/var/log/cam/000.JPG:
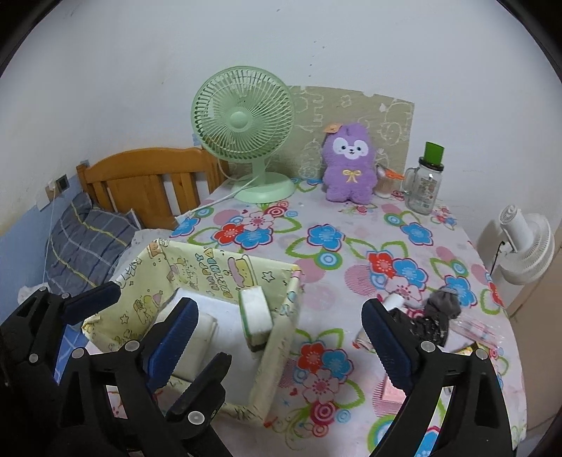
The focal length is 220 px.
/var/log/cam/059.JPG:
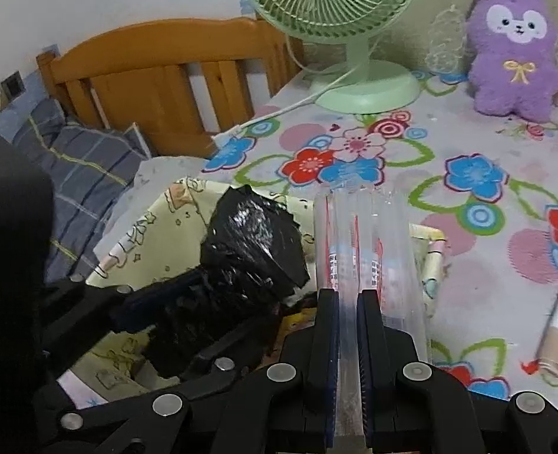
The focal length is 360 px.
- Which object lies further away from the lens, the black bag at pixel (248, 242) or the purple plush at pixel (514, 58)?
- the purple plush
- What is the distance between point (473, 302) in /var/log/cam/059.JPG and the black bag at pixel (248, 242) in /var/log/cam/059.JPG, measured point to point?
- 197 mm
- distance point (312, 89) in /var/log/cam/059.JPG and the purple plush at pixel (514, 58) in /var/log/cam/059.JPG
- 310 mm
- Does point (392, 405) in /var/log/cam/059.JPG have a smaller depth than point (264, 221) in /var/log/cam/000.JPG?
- yes
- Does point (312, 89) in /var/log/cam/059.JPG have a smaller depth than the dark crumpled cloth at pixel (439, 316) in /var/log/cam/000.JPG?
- no
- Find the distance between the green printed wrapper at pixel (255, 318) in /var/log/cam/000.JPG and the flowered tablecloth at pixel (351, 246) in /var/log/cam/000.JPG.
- 262 mm
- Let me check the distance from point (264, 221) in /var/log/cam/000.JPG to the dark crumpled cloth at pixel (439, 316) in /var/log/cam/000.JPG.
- 377 mm
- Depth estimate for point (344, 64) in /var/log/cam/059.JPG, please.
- 551 mm
